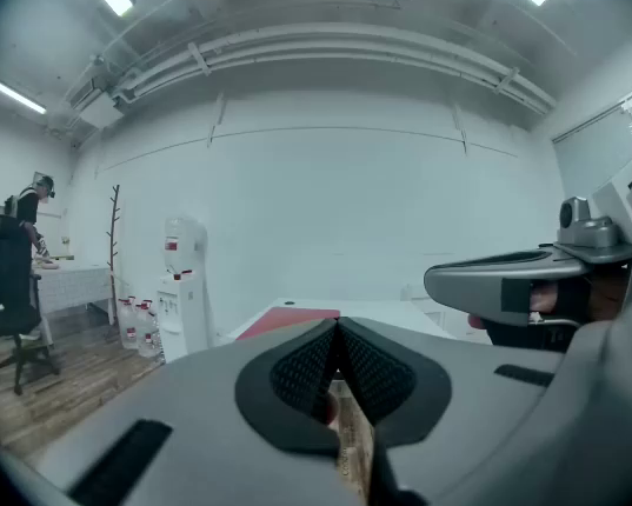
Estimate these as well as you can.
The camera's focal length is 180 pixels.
| true distance the small red label at x=173, y=244 to the point at x=281, y=185 | 0.99m |
| depth to the point at x=321, y=70 | 1.31m |
| the point at x=263, y=84 distance to camera | 1.37m |
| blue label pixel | no blue label in this image |
